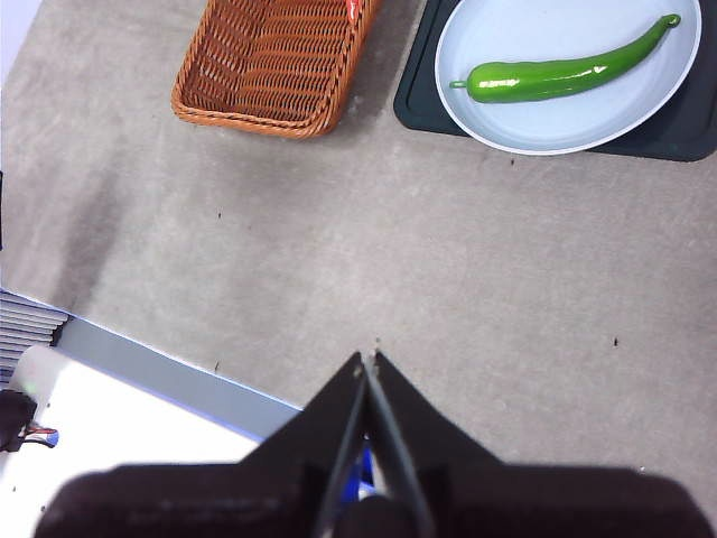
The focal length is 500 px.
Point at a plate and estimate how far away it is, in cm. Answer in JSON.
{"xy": [486, 30], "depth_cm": 45.9}
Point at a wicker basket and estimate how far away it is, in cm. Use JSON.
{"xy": [270, 64], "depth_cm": 54.0}
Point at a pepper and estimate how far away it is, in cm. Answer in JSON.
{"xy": [494, 81], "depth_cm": 41.3}
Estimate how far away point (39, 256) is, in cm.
61.7
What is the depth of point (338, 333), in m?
0.444
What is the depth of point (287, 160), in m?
0.513
